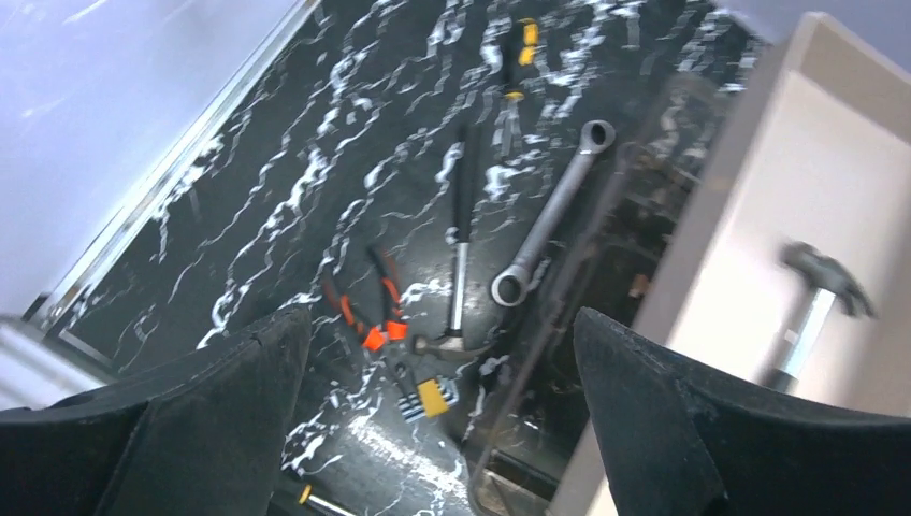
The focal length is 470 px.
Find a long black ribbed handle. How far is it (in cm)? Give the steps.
Pixel: (470, 161)
Opposite edges: (457, 240), (473, 124)
Span in pixels = √((473 − 457)² + (240 − 124)²) = 117 px
Physical span ≈ 12.5 cm
Distance = focal length × physical span ÷ span in pixels = 470 × 12.5 ÷ 117 = 50.2 cm
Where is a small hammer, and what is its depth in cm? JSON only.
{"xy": [833, 285], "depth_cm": 30.4}
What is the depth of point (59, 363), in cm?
41.1
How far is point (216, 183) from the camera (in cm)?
44.6
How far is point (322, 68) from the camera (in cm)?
47.3
